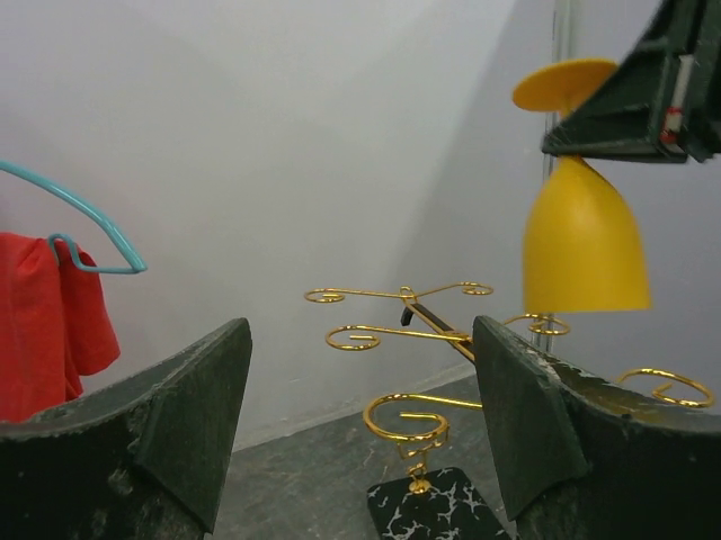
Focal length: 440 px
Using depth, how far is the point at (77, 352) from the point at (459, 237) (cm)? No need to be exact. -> 64 centimeters
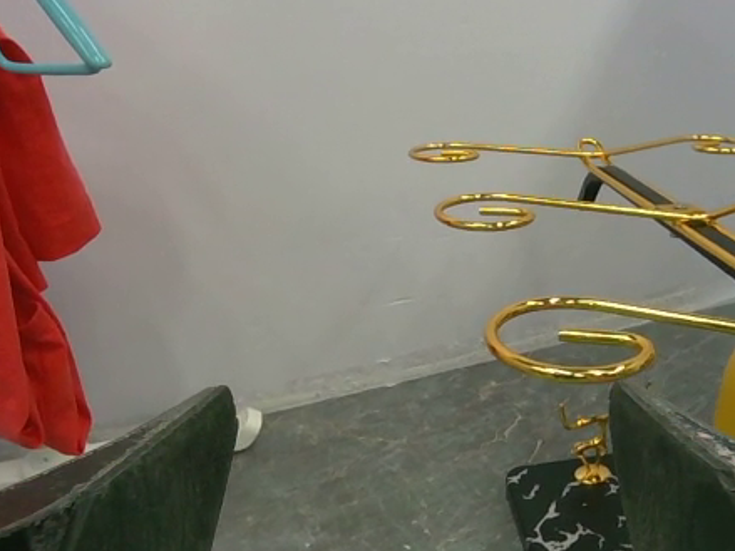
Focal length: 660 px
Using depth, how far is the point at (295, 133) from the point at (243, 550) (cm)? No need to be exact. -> 35 centimeters
